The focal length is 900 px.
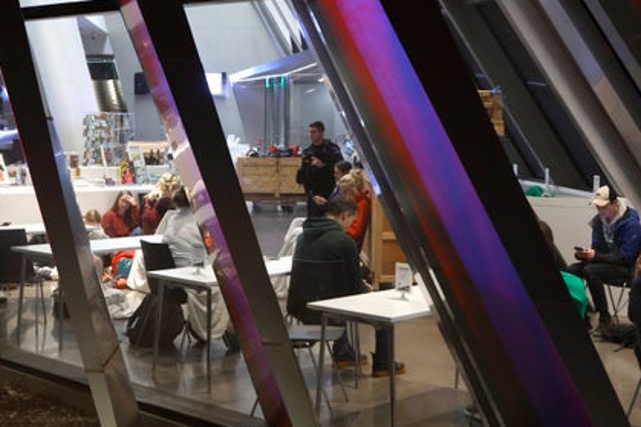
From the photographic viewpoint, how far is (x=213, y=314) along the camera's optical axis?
7084 mm

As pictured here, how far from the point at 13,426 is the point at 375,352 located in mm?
2463

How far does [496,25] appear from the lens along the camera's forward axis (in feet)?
35.8

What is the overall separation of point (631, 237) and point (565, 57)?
3546 millimetres

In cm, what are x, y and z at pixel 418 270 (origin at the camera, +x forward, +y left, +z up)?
(399, -43, -25)

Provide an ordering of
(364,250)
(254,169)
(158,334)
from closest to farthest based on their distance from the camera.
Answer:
(158,334) < (364,250) < (254,169)

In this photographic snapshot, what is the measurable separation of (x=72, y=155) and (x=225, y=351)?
6700 millimetres

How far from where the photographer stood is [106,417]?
4.60 m

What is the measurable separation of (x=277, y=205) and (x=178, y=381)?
415 inches

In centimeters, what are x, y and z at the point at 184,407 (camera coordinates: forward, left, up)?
(538, 82, -117)

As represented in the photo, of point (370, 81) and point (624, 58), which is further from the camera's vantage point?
point (370, 81)

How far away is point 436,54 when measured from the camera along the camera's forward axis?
285cm

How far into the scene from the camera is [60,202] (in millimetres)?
4513

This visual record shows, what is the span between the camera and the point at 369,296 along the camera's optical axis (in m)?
5.63

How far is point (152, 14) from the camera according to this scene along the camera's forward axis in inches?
147

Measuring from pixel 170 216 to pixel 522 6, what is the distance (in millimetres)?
4209

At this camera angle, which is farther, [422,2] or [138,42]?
[138,42]

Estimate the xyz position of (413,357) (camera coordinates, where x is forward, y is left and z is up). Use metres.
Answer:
(6.86, -0.71, -1.10)

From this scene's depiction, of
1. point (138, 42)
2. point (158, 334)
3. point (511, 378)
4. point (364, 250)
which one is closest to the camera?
point (511, 378)

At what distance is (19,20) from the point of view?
14.4ft

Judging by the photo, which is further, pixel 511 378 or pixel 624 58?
pixel 511 378

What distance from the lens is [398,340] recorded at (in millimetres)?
7414

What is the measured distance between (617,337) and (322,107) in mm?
11562
